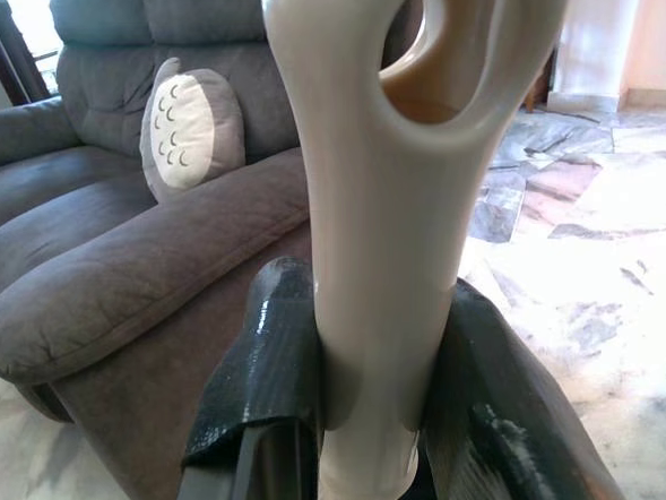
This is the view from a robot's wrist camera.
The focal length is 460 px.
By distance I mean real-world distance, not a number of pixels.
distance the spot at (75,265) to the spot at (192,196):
20.3 cm
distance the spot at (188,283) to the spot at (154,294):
4.8 cm
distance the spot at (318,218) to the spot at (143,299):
58.4 cm
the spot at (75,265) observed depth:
62.2 cm
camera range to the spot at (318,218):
6.1 cm
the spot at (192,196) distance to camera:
74.3 cm
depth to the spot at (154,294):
59.8 cm
